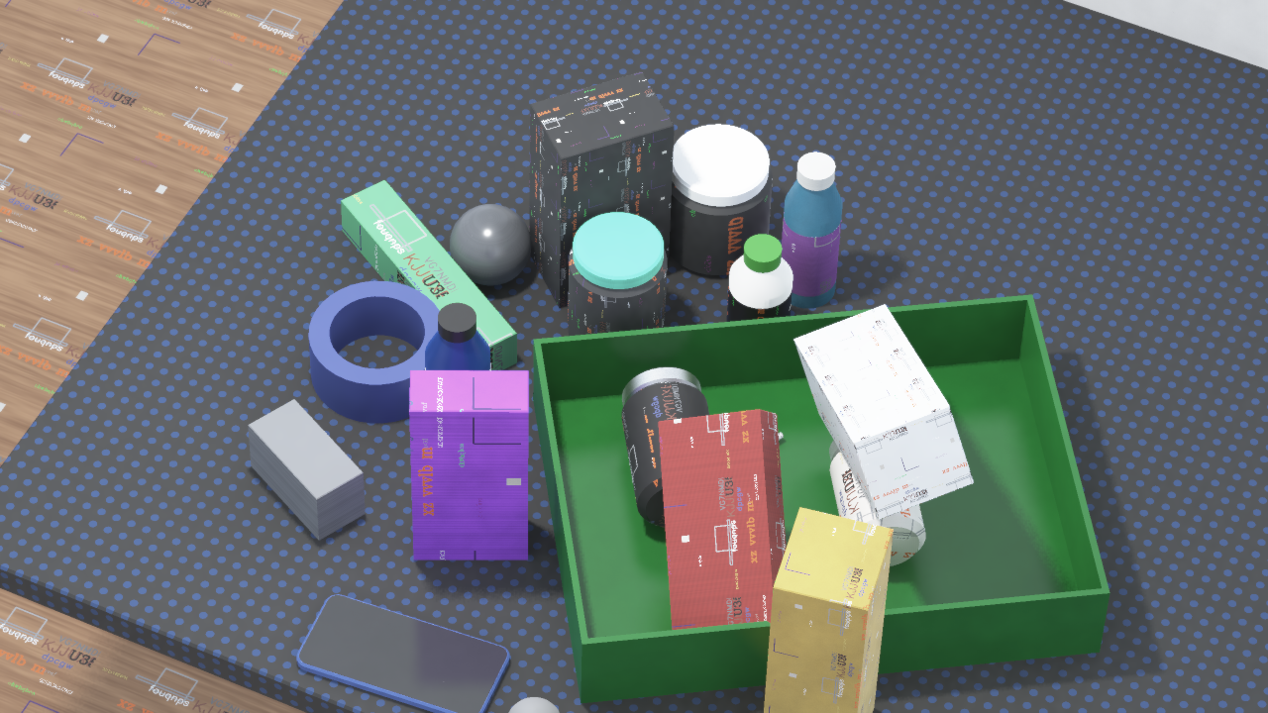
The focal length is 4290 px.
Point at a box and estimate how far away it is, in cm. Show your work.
Location: (596, 167)
Opposite edges: (530, 189), (671, 189)
Span in the image = 671 - 530 = 141 px
Physical span ≈ 11.3 cm
Depth = focal length · physical span / span in the image = 4290 · 11.3 / 141 = 343.8 cm
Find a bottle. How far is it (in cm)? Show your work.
Location: (812, 231)
Opposite edges: (782, 228), (839, 232)
Span in the image = √((839 - 782)² + (232 - 228)²) = 57 px
Physical span ≈ 4.6 cm
Depth = focal length · physical span / span in the image = 4290 · 4.6 / 57 = 346.2 cm
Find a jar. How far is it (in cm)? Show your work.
Location: (616, 275)
Opposite edges: (616, 331), (619, 212)
Span in the image = √((619 - 616)² + (331 - 212)²) = 119 px
Physical span ≈ 9.5 cm
Depth = focal length · physical span / span in the image = 4290 · 9.5 / 119 = 342.5 cm
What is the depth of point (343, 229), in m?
3.540
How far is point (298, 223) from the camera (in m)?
3.549
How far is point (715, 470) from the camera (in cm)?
322.9
